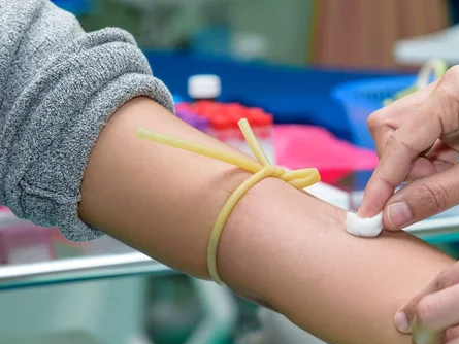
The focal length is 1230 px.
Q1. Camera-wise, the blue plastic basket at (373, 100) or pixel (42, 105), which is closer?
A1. Weighing the blue plastic basket at (373, 100) against pixel (42, 105) for camera distance, the nearer is pixel (42, 105).

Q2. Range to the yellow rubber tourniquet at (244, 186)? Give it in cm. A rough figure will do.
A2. The yellow rubber tourniquet at (244, 186) has a depth from the camera of 75 centimeters.

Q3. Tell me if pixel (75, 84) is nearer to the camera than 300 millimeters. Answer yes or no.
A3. No.

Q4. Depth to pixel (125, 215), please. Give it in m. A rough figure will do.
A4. The estimated depth of pixel (125, 215) from the camera is 0.77 meters.

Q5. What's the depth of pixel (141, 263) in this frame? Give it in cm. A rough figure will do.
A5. Measured from the camera, pixel (141, 263) is 84 centimeters away.

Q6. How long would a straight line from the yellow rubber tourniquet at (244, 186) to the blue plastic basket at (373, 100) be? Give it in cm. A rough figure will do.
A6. The vector from the yellow rubber tourniquet at (244, 186) to the blue plastic basket at (373, 100) has a length of 49 centimeters.

